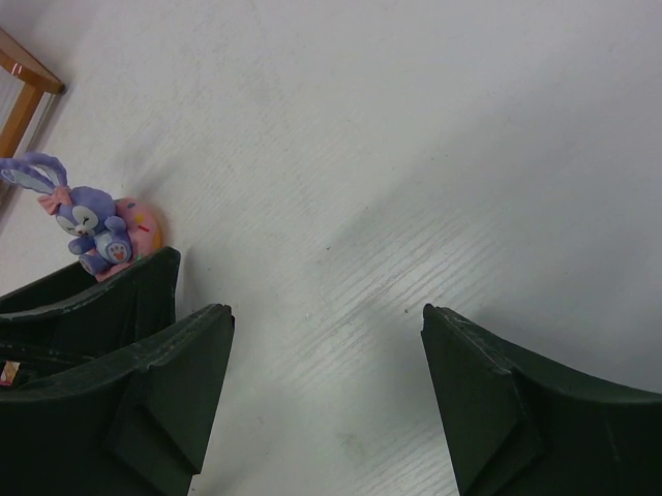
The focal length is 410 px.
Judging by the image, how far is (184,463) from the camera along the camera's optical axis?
0.103m

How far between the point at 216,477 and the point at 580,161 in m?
0.245

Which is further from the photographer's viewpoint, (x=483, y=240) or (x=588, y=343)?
(x=483, y=240)

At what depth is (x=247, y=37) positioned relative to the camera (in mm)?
259

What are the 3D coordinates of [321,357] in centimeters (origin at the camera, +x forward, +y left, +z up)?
(20.9, 0.4, -5.7)

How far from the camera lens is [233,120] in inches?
10.05

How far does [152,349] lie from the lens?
0.096 metres

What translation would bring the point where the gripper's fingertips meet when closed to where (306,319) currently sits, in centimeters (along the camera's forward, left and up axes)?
(6.6, 0.9, -2.0)

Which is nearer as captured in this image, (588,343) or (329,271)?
(588,343)

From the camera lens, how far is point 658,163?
0.156 metres

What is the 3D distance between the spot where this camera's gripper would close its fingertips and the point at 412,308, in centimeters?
6.0

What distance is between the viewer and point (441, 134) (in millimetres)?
195

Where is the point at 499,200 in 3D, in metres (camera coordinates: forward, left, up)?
(0.180, -0.076, 0.020)

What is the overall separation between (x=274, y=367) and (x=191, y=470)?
0.112 m

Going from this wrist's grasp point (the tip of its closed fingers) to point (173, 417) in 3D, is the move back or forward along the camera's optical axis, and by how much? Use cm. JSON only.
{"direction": "back", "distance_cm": 5.3}

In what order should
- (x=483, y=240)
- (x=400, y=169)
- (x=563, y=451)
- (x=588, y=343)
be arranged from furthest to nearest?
(x=400, y=169) → (x=483, y=240) → (x=588, y=343) → (x=563, y=451)

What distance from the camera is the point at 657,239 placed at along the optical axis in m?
0.153

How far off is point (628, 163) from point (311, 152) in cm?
14.6

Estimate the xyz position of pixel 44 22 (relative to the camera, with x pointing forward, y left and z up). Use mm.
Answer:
(374, 264, 209)

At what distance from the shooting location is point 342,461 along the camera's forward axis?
0.198 meters

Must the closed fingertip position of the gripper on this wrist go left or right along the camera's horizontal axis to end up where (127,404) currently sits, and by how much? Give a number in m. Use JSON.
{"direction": "left", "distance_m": 0.035}

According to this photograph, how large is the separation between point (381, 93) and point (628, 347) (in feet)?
0.519

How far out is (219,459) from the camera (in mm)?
230

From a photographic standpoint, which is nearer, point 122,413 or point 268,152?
point 122,413

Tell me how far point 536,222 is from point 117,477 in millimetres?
169

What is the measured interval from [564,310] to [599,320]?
0.013 metres

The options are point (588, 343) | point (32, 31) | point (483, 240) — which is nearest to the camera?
point (588, 343)
